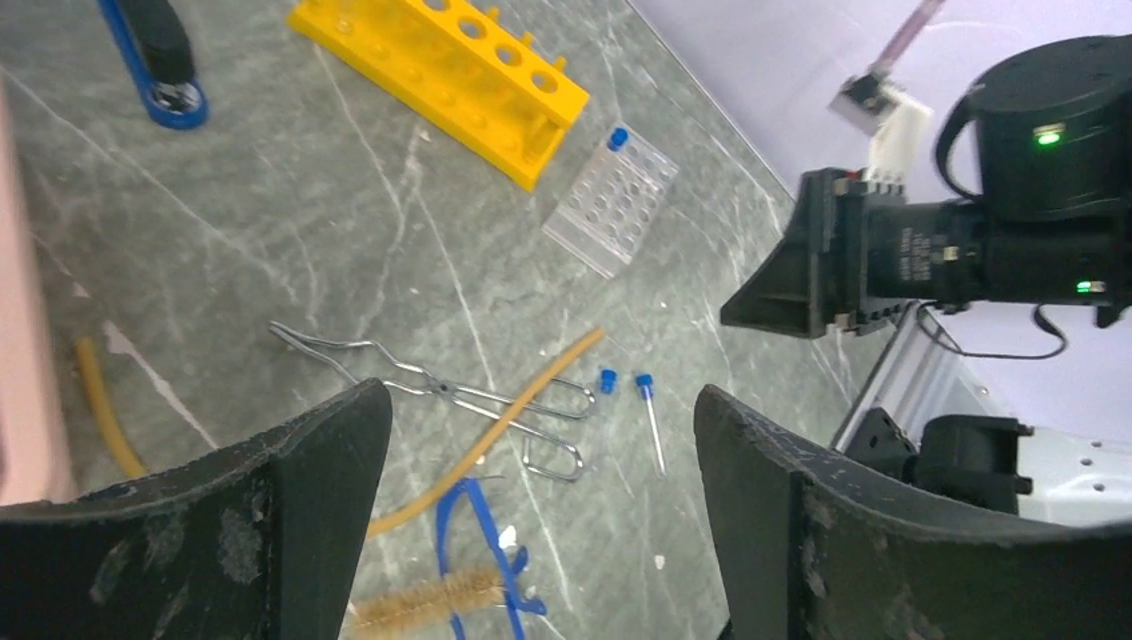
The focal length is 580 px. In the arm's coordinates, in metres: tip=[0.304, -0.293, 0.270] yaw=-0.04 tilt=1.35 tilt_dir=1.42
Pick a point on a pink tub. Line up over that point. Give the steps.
Pink tub: at (34, 439)
Spot straight below the gripper: (377, 506)
Gap right in the picture ≈ -0.135 m
Gap up in the picture ≈ -0.004 m
Picture right, in the arm's axes = (cos(yaw), sin(yaw)) = (cos(-0.04), sin(-0.04)) = (0.999, -0.040)
Picture up, in the arm's axes = (-sin(yaw), cos(yaw)) = (0.040, 0.999)
Move = gap right · picture right + gap up · picture up = -0.135 · (0.999, -0.040) + (-0.004) · (0.040, 0.999) = (-0.135, 0.001) m
New position = tip + move = (0.304, -0.293) + (-0.135, 0.001) = (0.169, -0.292) m
Distance to move = √((-0.135)² + 0.001²) = 0.135 m
Lined up before moving (within 0.02 m)? 0.135 ≥ 0.02, so no
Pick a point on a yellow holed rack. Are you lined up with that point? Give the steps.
Yellow holed rack: at (398, 30)
Spot straight below the gripper: (377, 506)
Gap right in the picture ≈ -0.044 m (measured in the arm's xy plane; from this camera angle, the point appears right of the landing spot)
Gap up in the picture ≈ 0.373 m
Picture right, in the arm's axes = (cos(yaw), sin(yaw)) = (cos(-0.04), sin(-0.04)) = (0.999, -0.040)
Picture up, in the arm's axes = (-sin(yaw), cos(yaw)) = (0.040, 0.999)
Move = gap right · picture right + gap up · picture up = -0.044 · (0.999, -0.040) + 0.373 · (0.040, 0.999) = (-0.029, 0.374) m
New position = tip + move = (0.304, -0.293) + (-0.029, 0.374) = (0.275, 0.081) m
Distance to move = √((-0.029)² + 0.374²) = 0.375 m
Lined up (within 0.02 m)? 0.375 ≥ 0.02, so no
